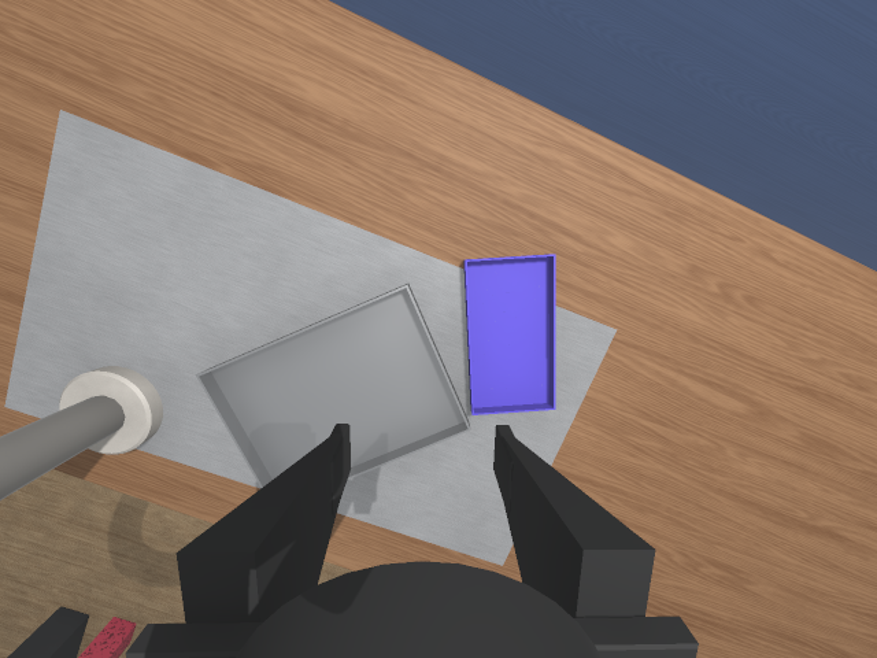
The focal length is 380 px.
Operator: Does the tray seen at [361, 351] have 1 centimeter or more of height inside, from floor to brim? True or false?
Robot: True.
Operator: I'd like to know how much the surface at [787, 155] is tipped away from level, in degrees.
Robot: 90°.
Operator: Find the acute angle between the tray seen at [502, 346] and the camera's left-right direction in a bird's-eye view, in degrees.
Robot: 87°.
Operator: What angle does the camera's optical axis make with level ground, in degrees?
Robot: 79°.
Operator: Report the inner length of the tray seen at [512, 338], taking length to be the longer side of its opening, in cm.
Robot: 16 centimeters.
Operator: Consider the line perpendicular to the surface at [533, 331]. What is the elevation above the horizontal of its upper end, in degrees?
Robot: 90°.
